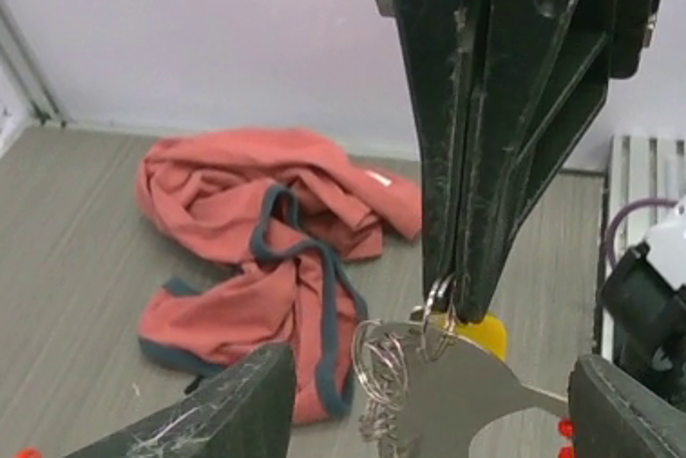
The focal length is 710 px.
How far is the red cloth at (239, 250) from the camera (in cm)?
71.6
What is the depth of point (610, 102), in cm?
76.7
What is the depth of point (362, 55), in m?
0.773
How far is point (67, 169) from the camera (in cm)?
81.6
